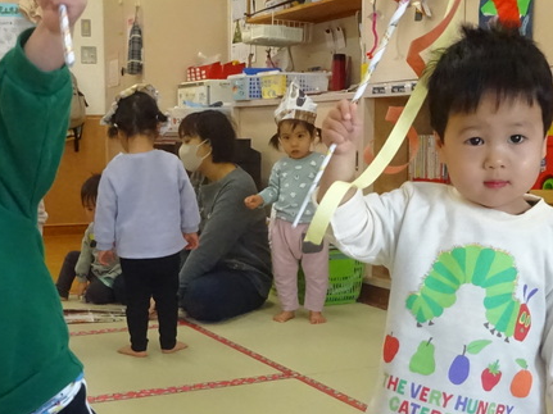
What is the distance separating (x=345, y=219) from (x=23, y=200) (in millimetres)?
399

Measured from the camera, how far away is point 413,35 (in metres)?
3.74

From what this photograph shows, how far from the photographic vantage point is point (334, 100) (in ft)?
14.3

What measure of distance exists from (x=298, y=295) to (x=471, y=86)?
2972 millimetres

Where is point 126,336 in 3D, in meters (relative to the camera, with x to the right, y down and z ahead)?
(-0.59, 0.51, 3.42)

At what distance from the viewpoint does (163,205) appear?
311 centimetres

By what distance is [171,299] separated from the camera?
313cm

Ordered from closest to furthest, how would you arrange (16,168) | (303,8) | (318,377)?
(16,168)
(318,377)
(303,8)

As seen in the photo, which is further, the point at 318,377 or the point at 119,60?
the point at 119,60

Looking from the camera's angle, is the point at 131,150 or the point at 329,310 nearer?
the point at 131,150

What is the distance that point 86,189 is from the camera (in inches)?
173

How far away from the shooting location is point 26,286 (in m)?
1.07

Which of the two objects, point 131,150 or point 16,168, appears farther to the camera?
point 131,150

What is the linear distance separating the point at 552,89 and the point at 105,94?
6400mm

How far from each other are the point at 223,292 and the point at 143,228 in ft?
2.37

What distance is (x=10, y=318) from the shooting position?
1046mm

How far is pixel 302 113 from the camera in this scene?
12.8ft

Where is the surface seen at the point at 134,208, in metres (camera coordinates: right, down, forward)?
(-0.50, 0.01, 3.10)

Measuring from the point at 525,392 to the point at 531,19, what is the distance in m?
2.30

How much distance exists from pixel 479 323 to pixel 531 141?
0.24m

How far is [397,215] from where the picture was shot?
120 cm

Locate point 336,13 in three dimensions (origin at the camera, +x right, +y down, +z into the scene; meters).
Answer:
(0.33, -1.08, 5.03)

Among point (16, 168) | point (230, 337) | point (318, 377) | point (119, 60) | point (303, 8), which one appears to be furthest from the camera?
point (119, 60)
